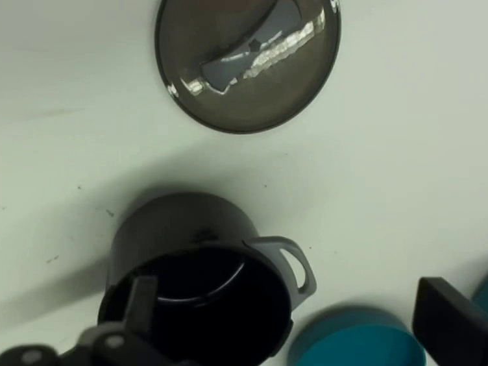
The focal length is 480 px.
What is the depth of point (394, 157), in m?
0.341
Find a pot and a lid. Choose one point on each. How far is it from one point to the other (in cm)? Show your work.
Pot: at (176, 221), depth ≈ 29.2 cm
Lid: at (248, 104), depth ≈ 30.9 cm
Offset in the image plane ≈ 9.0 cm
Depth offset = 30.9 − 29.2 = 1.7 cm
Straight-line distance = √(offset in the image plane² + depth offset²) = √(9.0² + 1.7²) = 9.2 cm
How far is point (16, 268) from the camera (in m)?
0.354
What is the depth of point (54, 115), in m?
0.303
